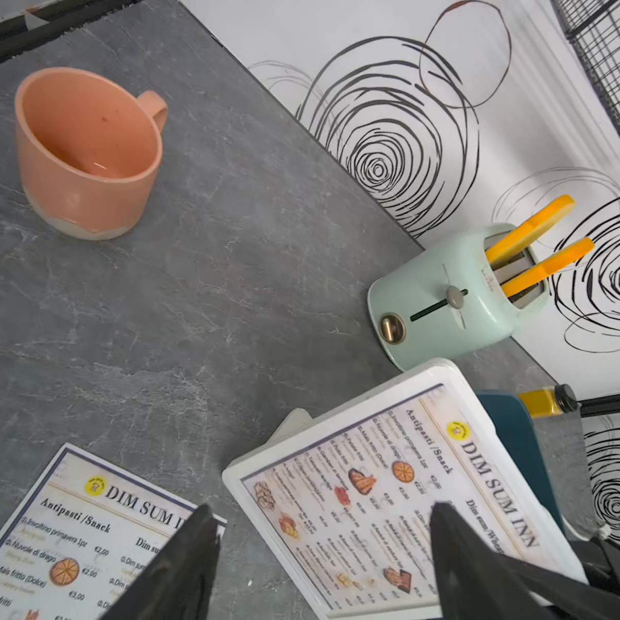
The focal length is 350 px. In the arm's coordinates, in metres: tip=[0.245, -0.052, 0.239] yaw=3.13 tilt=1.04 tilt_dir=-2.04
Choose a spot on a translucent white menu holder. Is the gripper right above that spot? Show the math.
Translucent white menu holder: pixel (337, 489)
Where the gripper would land: (138, 489)
Gap right in the picture ≈ 0.109 m
Gap up in the picture ≈ 0.000 m
Picture right, in the arm's axes = (cos(yaw), sin(yaw)) = (cos(3.13), sin(3.13)) = (-1.000, 0.012)
Picture up, in the arm's axes = (-sin(yaw), cos(yaw)) = (-0.012, -1.000)
Move = gap right * picture right + gap up * picture up = 0.109 * (-1.000, 0.012) + 0.000 * (-0.012, -1.000) = (-0.109, 0.001) m
Goal = tip + move = (0.245, -0.052) + (-0.109, 0.001) = (0.136, -0.051) m
Distance to move = sqrt((-0.109)^2 + 0.001^2) = 0.109 m
Lined up (within 0.02 m)? 0.109 >= 0.02, so no
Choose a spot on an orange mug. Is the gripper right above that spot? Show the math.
Orange mug: pixel (89, 143)
Where the gripper would land: (138, 489)
Gap right in the picture ≈ -0.093 m
Gap up in the picture ≈ 0.253 m
Picture right, in the arm's axes = (cos(yaw), sin(yaw)) = (cos(3.13), sin(3.13)) = (-1.000, 0.012)
Picture up, in the arm's axes = (-sin(yaw), cos(yaw)) = (-0.012, -1.000)
Move = gap right * picture right + gap up * picture up = -0.093 * (-1.000, 0.012) + 0.253 * (-0.012, -1.000) = (0.090, -0.254) m
Goal = tip + move = (0.245, -0.052) + (0.090, -0.254) = (0.335, -0.306) m
Distance to move = sqrt(0.090^2 + (-0.254)^2) = 0.269 m
Lined up (within 0.02 m)? 0.269 >= 0.02, so no
